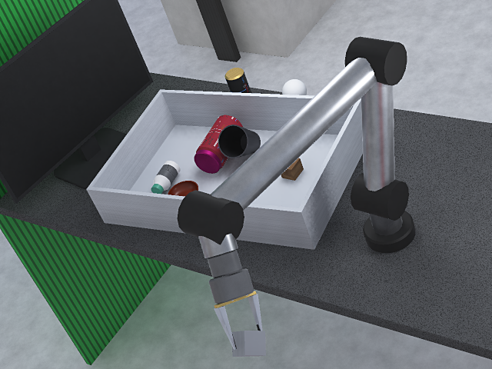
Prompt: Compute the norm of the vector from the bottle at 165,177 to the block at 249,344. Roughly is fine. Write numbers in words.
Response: Seventy-nine centimetres

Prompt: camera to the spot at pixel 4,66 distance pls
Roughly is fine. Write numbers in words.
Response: Two hundred thirty-nine centimetres

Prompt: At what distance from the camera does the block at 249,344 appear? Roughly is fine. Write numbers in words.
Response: One hundred seventy-eight centimetres

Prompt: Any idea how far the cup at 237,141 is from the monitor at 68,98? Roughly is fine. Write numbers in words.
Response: Forty-seven centimetres

